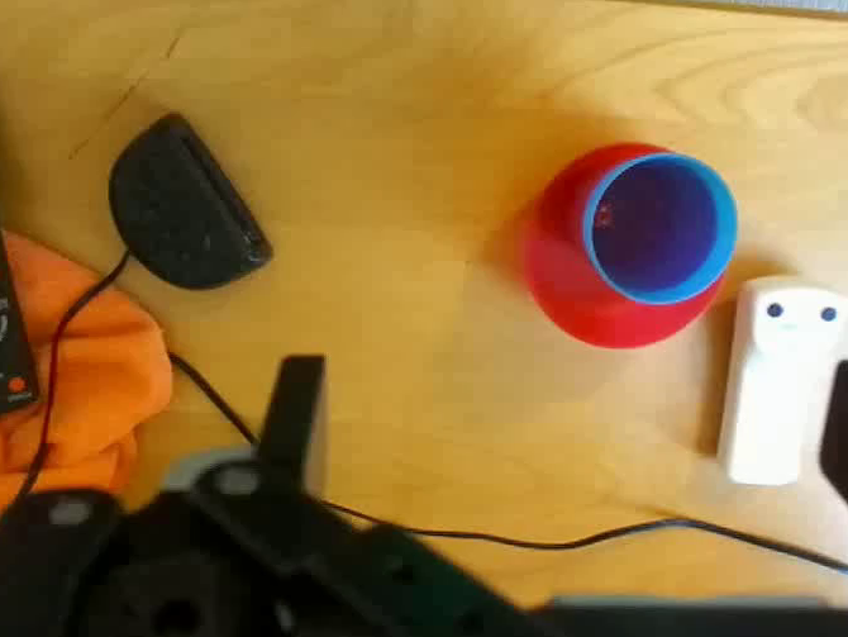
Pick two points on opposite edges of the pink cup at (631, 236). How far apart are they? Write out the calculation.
Real span ≈ 11.5 cm
Opposite edges: (580, 340), (674, 152)
Span in the image = √((674 - 580)² + (340 - 152)²) = 210 px
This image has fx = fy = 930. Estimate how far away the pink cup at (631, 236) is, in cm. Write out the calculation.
Depth = focal length · real span / span in the image = 930 · 11.5 / 210 = 50.9 cm
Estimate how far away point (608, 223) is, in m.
0.55
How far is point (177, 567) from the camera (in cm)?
11.1
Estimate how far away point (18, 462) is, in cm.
51.3
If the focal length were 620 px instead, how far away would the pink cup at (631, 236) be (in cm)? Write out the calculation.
Depth = focal length · real span / span in the image = 620 · 11.5 / 210 = 34.0 cm
